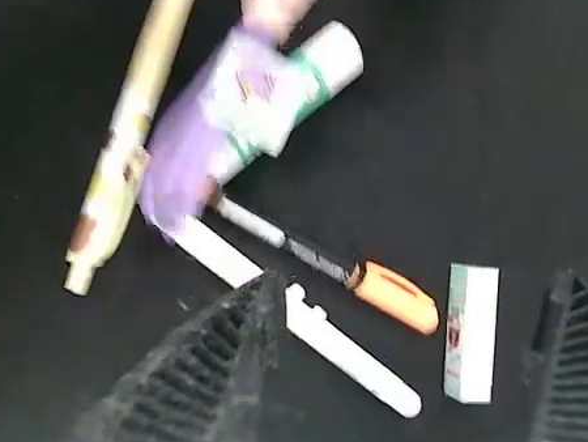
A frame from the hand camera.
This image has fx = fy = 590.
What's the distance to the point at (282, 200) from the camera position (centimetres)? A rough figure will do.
26
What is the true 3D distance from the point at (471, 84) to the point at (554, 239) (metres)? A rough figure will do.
0.09
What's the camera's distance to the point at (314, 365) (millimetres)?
256
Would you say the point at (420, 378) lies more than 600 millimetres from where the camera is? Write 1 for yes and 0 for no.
0
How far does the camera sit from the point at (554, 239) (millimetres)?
289
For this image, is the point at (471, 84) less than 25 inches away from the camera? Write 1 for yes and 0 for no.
1
